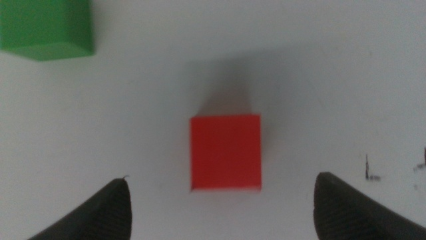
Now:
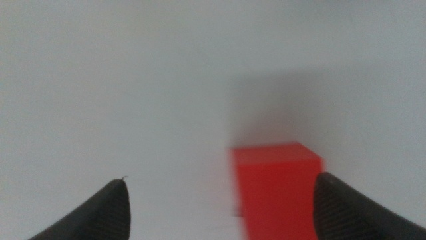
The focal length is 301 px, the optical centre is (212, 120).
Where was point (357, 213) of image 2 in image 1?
on the gripper
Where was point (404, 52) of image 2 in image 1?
out of view
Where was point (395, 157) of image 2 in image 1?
out of view
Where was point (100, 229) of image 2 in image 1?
on the gripper
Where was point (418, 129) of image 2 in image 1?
out of view
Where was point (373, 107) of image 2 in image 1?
out of view
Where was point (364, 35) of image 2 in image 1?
out of view
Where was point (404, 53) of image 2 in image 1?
out of view
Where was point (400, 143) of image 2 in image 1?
out of view
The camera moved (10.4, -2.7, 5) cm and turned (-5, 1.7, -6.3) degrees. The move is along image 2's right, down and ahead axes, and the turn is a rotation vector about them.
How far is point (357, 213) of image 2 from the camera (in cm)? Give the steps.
In image 1: it moves with the camera, so can't triangulate
Depth ≈ 8.8 cm
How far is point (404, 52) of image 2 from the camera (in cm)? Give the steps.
In image 1: out of view, so can't triangulate
Depth ≈ 20.8 cm
